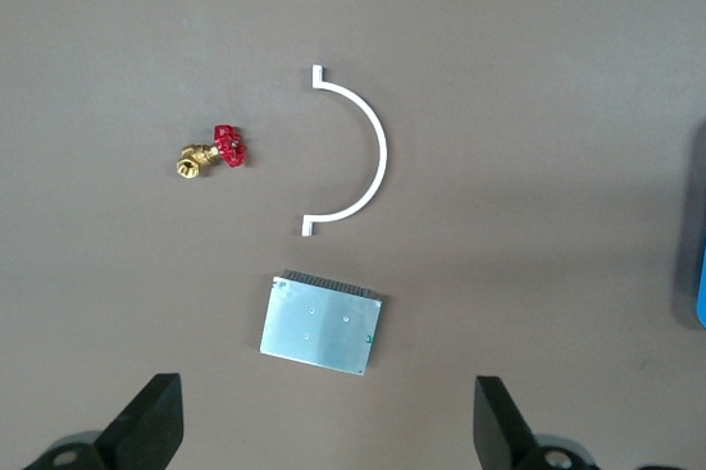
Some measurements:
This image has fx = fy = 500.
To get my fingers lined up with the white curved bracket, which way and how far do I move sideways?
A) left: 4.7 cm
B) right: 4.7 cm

A)

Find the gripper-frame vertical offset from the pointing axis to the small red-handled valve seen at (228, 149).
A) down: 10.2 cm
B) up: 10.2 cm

B)

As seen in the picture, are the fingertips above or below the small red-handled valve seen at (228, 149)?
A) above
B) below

B)

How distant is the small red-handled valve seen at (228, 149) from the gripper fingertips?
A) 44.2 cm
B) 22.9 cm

A)

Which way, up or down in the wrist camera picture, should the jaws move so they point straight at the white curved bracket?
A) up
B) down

A)

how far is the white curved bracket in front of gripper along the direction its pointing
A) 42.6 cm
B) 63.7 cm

A)

